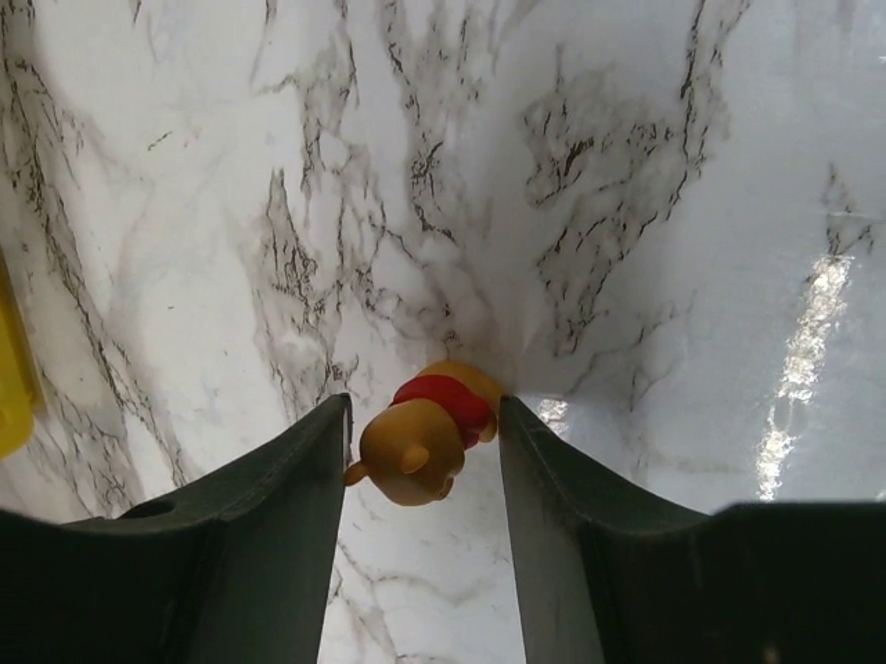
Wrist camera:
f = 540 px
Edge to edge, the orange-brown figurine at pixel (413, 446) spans two centimetres.
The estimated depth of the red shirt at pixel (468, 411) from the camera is fourteen centimetres.
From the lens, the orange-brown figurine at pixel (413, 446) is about thirteen centimetres away.
